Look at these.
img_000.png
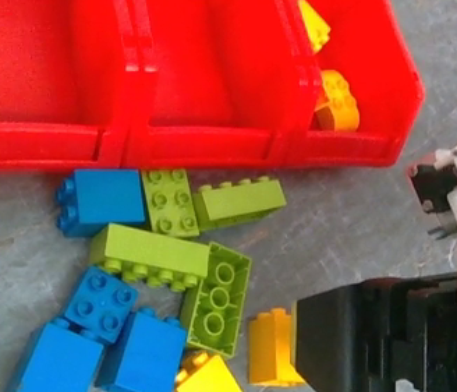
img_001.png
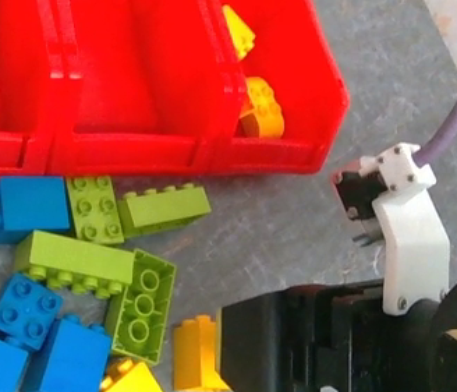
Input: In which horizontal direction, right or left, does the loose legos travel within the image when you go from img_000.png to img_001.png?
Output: left
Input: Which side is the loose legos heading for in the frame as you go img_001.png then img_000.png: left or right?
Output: right
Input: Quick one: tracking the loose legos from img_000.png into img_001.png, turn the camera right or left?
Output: left
